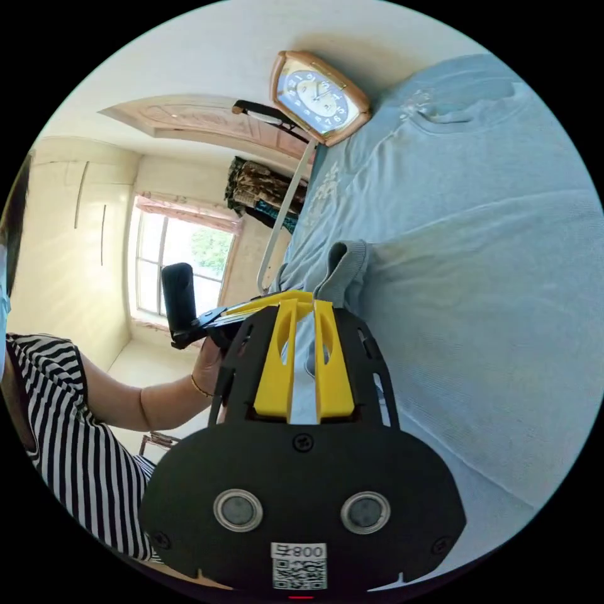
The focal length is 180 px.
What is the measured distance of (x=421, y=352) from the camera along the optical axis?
143 millimetres

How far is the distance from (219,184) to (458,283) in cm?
345.2

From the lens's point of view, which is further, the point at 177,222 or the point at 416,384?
the point at 177,222

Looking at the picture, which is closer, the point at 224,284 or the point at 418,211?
the point at 418,211

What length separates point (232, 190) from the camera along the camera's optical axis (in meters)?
1.83

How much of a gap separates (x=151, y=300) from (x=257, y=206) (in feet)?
11.57

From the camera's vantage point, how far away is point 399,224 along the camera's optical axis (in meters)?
0.20

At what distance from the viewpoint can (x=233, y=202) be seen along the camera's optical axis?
1917 mm

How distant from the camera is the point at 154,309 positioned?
137.01 inches

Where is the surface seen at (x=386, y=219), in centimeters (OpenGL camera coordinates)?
(12.3, 13.5, -22.7)

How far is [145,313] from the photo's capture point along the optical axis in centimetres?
340.2

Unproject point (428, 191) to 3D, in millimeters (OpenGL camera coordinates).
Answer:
(156, 148, -159)

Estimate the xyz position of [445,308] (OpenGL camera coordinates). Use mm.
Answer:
(128, 1, -130)

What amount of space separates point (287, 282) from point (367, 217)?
0.35 m

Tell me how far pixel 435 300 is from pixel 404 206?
145mm

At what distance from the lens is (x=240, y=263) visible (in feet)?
10.35

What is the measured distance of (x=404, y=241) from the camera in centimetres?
18.9

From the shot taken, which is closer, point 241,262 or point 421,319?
point 421,319

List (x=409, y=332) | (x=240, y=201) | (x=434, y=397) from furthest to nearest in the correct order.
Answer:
(x=240, y=201), (x=409, y=332), (x=434, y=397)

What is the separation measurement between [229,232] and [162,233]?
5.218 feet

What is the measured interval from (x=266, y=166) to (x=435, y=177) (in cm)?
222.2

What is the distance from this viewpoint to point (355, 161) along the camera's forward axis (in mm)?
366

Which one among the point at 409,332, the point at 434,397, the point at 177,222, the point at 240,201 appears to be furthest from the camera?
the point at 177,222
